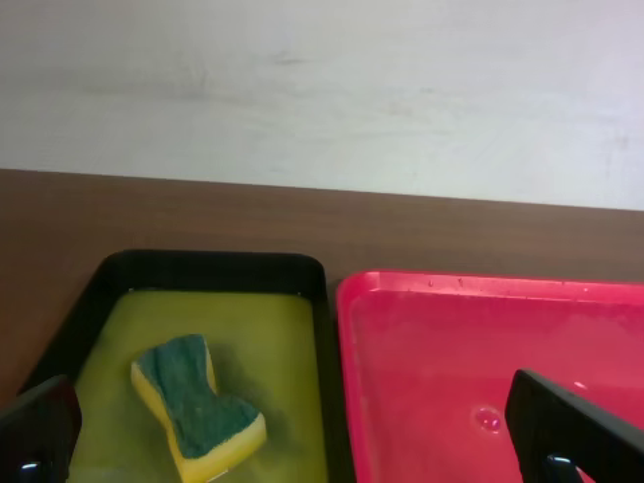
### I'm trying to aim at the sponge — tell me the sideways and up/down shift.
Left 47 mm, down 127 mm

### Tell me how far the end effector's fingertips are from the tray at (443, 330).
Approximately 305 mm

### How far ahead of the fingertips, in the direction they point, is the sponge?
Approximately 103 mm

